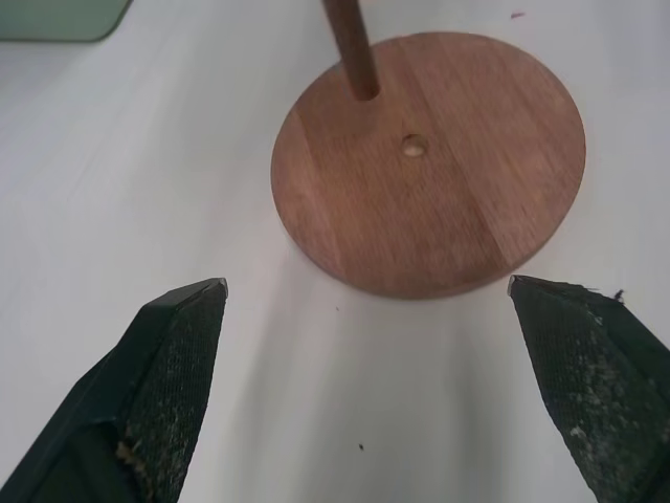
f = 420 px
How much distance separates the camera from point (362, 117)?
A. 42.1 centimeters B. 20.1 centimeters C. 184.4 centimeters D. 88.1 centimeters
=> B. 20.1 centimeters
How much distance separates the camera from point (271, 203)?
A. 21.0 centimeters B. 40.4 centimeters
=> A. 21.0 centimeters
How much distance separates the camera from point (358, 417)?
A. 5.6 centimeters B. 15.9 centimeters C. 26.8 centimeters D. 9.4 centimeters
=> B. 15.9 centimeters
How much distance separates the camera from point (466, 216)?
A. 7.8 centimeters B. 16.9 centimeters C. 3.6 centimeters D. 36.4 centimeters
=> B. 16.9 centimeters
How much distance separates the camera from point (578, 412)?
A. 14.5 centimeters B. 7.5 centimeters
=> B. 7.5 centimeters
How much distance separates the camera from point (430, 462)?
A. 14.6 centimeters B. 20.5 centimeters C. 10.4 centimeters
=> A. 14.6 centimeters
